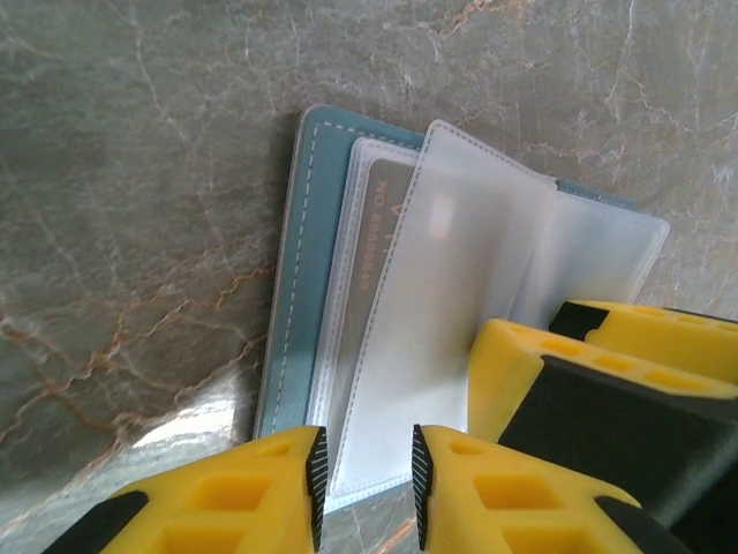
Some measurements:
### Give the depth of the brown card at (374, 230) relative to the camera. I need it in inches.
4.3 inches

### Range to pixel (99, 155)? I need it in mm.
78 millimetres

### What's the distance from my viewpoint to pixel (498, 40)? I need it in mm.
127 millimetres

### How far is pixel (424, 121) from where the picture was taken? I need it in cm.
11.8 centimetres

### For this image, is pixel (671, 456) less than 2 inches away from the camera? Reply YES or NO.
NO

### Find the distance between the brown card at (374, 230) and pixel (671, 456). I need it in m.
0.075 metres

